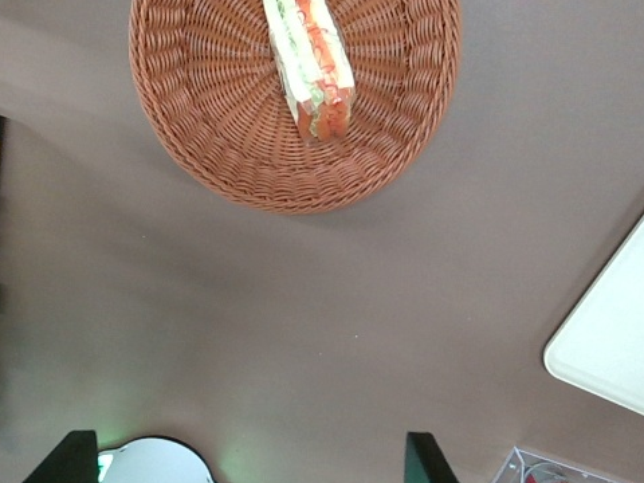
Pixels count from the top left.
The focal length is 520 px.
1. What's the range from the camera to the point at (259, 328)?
0.623 meters
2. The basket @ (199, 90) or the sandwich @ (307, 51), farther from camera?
the basket
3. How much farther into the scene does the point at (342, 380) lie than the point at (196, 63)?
0.131 meters
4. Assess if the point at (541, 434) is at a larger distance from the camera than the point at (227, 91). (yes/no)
yes
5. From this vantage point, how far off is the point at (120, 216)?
0.581 meters
